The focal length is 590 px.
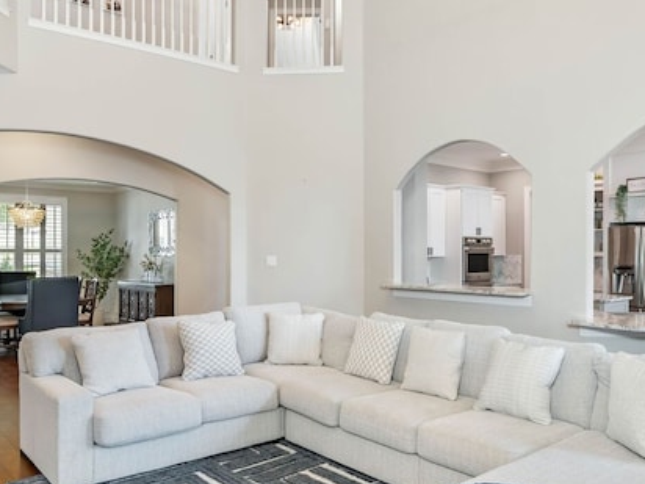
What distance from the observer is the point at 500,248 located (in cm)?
964

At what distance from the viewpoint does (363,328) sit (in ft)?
14.2

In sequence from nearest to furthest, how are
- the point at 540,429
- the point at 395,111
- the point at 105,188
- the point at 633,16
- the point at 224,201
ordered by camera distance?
the point at 540,429 < the point at 633,16 < the point at 395,111 < the point at 224,201 < the point at 105,188

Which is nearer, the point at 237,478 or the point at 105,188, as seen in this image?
the point at 237,478

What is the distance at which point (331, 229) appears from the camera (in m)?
6.59

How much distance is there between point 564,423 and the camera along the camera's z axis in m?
3.05

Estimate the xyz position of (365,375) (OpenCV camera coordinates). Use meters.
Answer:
(0.31, 0.95, 4.15)

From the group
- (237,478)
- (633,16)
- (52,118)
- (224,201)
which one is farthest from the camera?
(224,201)

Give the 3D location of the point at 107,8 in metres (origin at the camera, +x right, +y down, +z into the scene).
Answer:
(-2.47, -2.69, 7.10)

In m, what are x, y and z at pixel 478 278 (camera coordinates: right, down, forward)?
(2.38, 0.55, 8.81)

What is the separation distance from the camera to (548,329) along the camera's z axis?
4769mm

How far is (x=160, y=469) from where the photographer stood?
3.75 metres

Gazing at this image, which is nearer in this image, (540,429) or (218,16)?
(540,429)

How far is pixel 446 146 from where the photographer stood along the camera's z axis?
19.0 feet

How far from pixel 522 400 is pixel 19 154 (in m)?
6.03

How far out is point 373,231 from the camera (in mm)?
6462

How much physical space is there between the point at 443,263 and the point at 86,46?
18.0ft

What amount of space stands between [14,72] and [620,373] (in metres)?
5.03

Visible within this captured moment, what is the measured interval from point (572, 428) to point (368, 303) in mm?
3645

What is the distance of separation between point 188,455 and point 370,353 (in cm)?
139

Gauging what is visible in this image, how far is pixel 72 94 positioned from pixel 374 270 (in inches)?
133

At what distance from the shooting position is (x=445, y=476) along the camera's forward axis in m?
3.02

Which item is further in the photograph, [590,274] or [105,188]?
[105,188]
